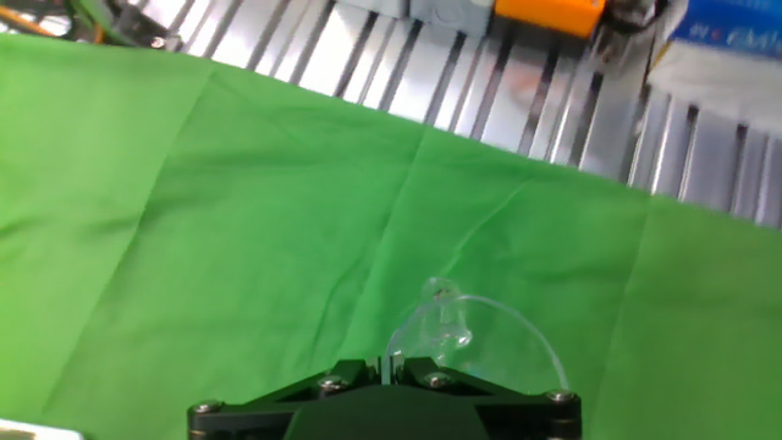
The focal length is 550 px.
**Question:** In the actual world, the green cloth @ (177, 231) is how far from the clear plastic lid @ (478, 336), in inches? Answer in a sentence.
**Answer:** I'd say 9.4 inches.

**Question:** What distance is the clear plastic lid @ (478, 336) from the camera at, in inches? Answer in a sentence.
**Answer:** I'd estimate 15.4 inches.

